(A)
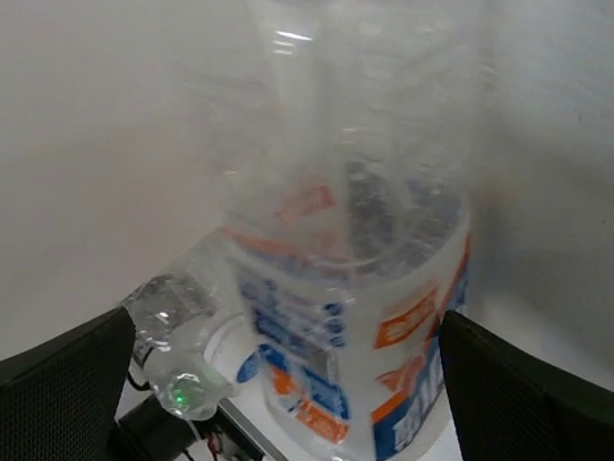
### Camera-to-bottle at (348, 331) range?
4.9 inches.

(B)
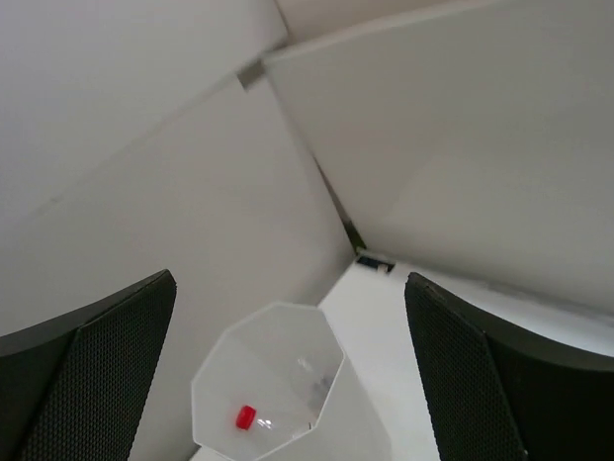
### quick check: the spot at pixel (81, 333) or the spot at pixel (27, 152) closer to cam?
The spot at pixel (81, 333).

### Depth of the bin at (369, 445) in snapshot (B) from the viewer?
20.7 inches.

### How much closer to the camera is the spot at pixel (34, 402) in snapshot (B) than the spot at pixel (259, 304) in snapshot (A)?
2.7 inches.

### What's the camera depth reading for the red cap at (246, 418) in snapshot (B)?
21.5 inches.

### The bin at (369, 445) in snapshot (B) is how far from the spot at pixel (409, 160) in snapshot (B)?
18.0 inches.

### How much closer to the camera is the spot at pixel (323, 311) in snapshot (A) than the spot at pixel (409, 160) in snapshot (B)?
21.9 inches.

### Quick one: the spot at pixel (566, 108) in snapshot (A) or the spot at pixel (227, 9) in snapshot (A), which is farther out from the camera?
The spot at pixel (227, 9) in snapshot (A).

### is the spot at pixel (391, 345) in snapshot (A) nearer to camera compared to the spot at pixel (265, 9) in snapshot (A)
Yes.

